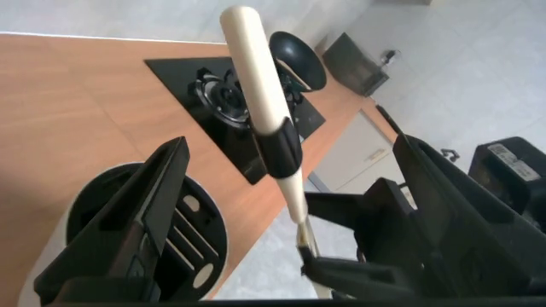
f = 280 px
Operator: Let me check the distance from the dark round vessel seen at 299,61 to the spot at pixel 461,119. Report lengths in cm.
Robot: 110.6
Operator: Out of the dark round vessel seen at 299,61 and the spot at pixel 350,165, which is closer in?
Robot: dark round vessel seen at 299,61
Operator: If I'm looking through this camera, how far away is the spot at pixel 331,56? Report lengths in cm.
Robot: 152.1
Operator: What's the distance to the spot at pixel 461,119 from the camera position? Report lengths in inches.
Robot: 60.3
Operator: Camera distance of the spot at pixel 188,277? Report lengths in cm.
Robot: 23.7
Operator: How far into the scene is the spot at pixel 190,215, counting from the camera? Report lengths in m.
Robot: 0.278
